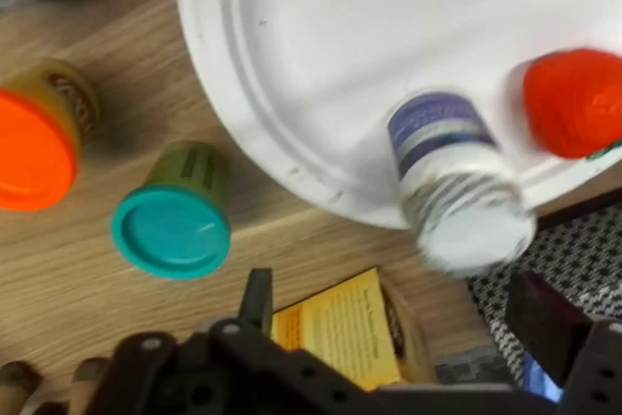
- the green-lidded tub at <172, 226> width (real) (cm): 4.6
- foreground pick, the opened yellow box at <341, 331> vs the orange-lidded tub at <5, 148>: orange-lidded tub
- the green-lidded tub at <172, 226> depth value (cm): 19.5
